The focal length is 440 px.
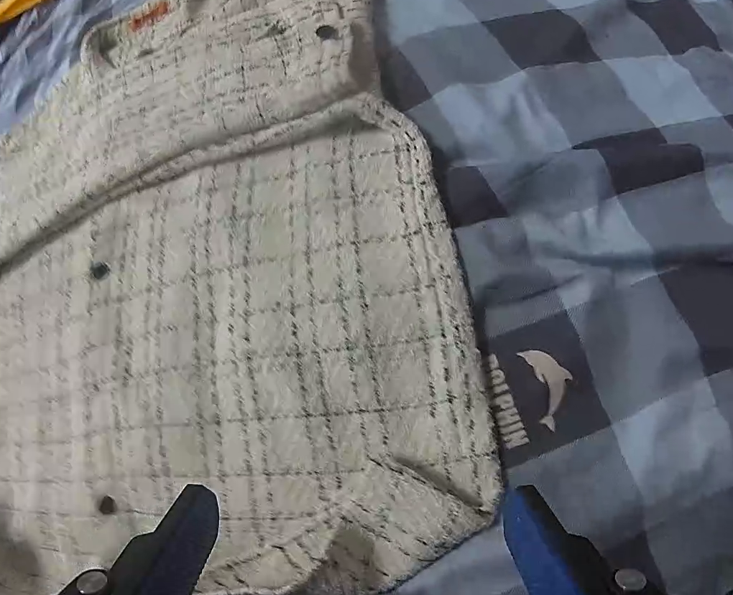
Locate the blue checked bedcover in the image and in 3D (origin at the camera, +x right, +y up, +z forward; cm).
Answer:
(682, 188), at (20.3, 8.1, 22.9)

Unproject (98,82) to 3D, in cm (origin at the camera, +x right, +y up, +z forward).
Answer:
(-31.2, 27.4, 41.3)

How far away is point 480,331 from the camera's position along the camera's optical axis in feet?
0.789

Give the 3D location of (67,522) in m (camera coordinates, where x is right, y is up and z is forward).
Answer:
(-0.260, -0.181, 0.279)

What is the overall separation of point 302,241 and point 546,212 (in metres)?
0.154

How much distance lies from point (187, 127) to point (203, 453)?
10.47 inches

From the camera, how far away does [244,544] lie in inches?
9.45

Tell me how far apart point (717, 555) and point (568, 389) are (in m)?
0.150

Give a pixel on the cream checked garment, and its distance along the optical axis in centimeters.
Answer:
(232,288), 28.8 centimeters

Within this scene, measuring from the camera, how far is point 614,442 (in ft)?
0.677

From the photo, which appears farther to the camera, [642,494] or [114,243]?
[114,243]

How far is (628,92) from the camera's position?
0.250 meters

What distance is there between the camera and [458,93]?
0.921ft

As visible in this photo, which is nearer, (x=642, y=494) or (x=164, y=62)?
(x=642, y=494)

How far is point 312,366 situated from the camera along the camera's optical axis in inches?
10.19

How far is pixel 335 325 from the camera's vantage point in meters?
0.263

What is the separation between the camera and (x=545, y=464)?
213 mm

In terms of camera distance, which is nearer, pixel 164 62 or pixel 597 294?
pixel 597 294

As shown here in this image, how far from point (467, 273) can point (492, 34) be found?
20.3cm
